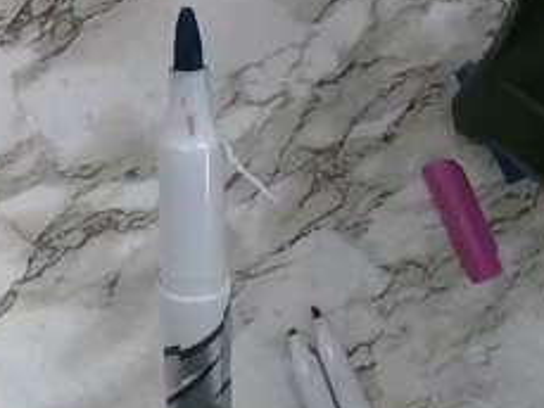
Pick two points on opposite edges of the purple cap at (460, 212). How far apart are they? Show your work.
Real size ≈ 4.1 cm
Edge pixels: (438, 160), (489, 278)
Apparent size = √((489 − 438)² + (278 − 160)²) = 129 px
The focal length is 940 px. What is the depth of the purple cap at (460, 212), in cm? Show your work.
Distance from the camera = focal length × real size ÷ apparent size = 940 × 4.1 ÷ 129 = 29.9 cm
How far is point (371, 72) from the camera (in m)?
0.310
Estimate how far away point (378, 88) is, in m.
0.310
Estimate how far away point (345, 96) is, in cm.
30.8
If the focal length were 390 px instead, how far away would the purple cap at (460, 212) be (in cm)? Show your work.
Distance from the camera = focal length × real size ÷ apparent size = 390 × 4.1 ÷ 129 = 12.4 cm
